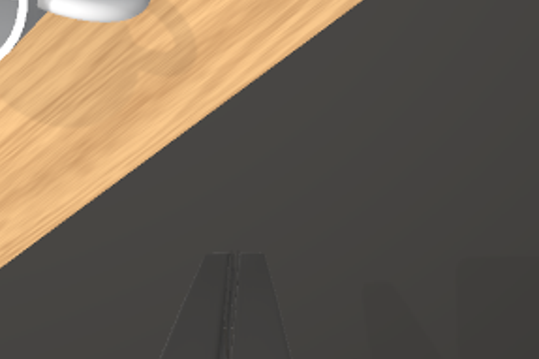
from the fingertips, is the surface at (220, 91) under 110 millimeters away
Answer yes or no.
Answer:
No
